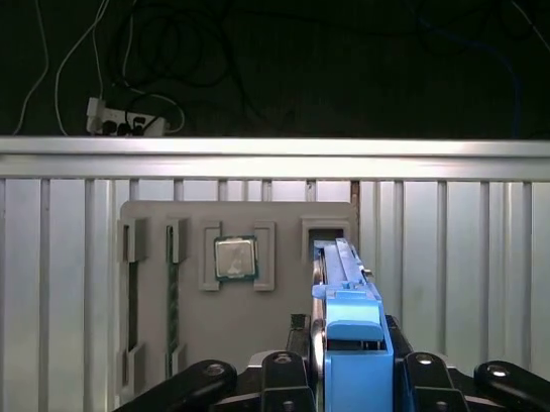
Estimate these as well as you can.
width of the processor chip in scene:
4 cm.
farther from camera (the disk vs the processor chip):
The processor chip.
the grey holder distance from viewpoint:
35 cm.
